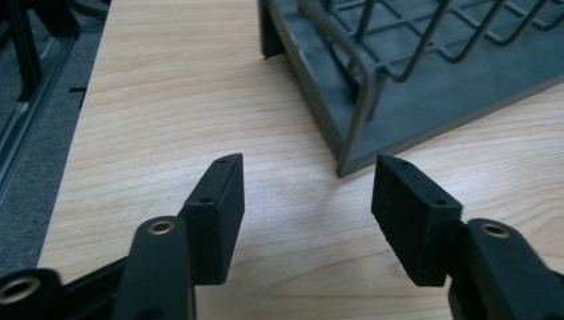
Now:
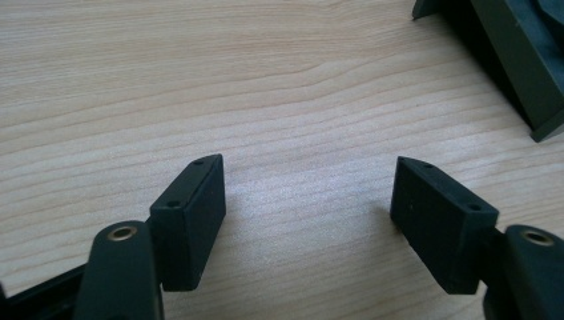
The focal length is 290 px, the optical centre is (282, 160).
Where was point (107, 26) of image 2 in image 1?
[224, 13]
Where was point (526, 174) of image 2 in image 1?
[560, 135]
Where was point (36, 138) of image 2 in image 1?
[190, 88]
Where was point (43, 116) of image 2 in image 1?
[191, 74]
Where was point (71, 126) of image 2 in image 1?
[213, 82]
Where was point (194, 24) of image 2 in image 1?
hidden
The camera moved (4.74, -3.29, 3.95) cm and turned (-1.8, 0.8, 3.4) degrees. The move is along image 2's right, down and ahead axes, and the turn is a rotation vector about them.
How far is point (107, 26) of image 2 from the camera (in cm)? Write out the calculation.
In image 1: (224, 13)
Lens distortion: small
With the camera's turn undone = (224, 13) rotated by (1.8, -0.8, -3.4) degrees = (210, 5)
Shift in x = 210 - 107 = 103 px
Pixels from centre = 210 - 282 = -72 px
Depth = (focal length * move right - pixels from centre * move ahead) / shift = (290 * 4.74 - (-72) * 3.95) / 103 = (1374.6 - (-284.4)) / 103 = 1659 / 103 = 16.1 cm
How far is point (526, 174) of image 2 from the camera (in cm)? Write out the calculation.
In image 1: (560, 135)
Lens distortion: small
With the camera's turn undone = (560, 135) rotated by (1.8, -0.8, -3.4) degrees = (551, 110)
Shift in y = 110 - 174 = -64 px
Pixels from centre = 110 - 160 = -50 px
Depth = (focal length * move down - pixels from centre * move ahead) / shift = (290 * (-3.29) - (-50) * 3.95) / (-64) = (-954.1 - (-197.5)) / (-64) = -756.6 / (-64) = 11.8 cm
